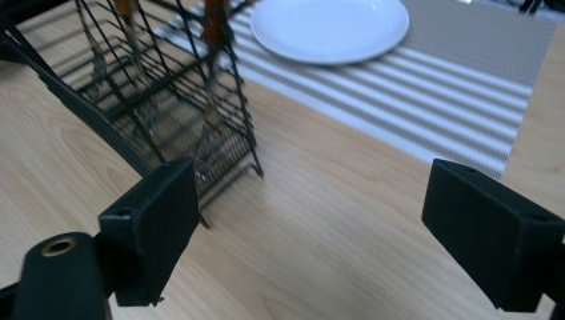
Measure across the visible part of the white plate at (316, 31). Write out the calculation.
Real size: about 18.5 cm
Opposite edges: (253, 32), (405, 32)
Apparent size = 405 - 253 = 152 px
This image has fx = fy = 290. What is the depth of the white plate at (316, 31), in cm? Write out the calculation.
Depth = focal length * real size / apparent size = 290 * 18.5 / 152 = 35.3 cm
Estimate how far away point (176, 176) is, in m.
0.08
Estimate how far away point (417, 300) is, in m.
0.19
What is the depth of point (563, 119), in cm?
27.1
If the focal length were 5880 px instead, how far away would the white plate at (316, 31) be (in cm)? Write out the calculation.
Depth = focal length * real size / apparent size = 5880 * 18.5 / 152 = 715.7 cm
